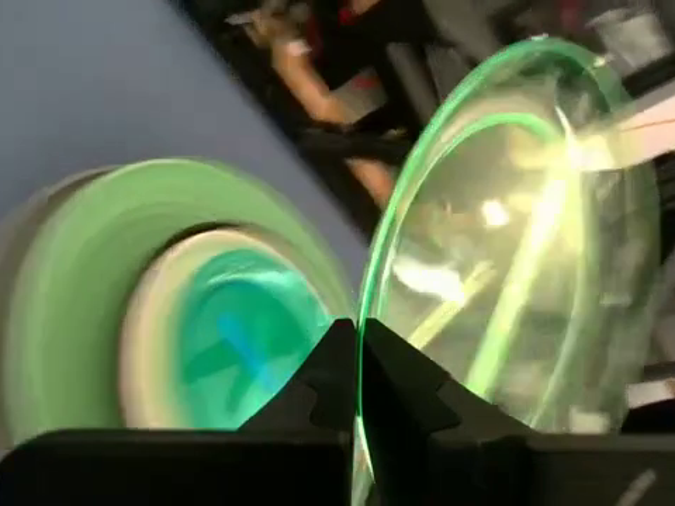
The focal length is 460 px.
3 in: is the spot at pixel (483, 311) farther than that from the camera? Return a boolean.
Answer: true
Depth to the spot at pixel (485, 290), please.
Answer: 15.4 cm
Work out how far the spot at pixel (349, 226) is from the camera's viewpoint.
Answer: 48.3 cm
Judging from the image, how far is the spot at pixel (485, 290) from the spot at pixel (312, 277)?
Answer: 19.6 cm
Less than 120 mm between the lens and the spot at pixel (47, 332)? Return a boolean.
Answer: false
